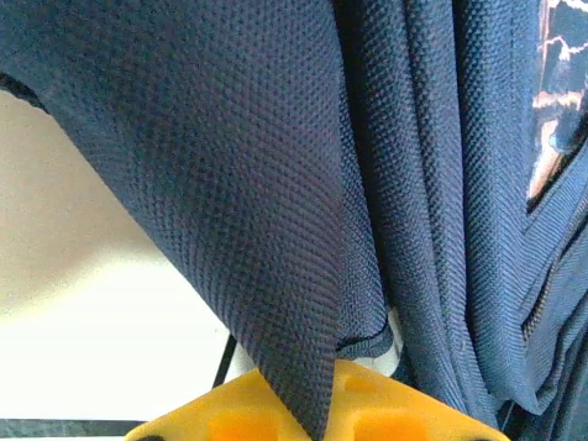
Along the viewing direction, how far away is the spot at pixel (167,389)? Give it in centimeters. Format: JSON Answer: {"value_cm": 12.2}
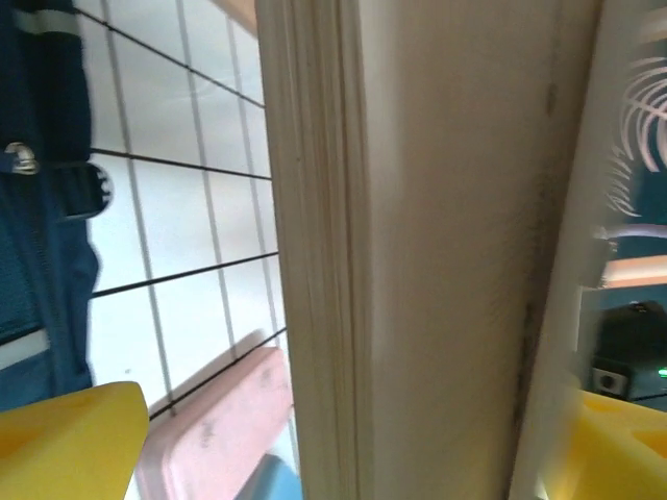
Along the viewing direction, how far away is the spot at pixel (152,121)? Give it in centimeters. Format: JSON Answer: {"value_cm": 35.0}
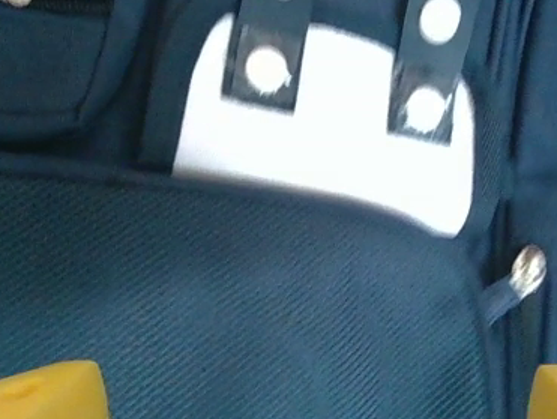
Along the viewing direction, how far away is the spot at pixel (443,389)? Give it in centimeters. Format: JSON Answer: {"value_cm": 18.1}
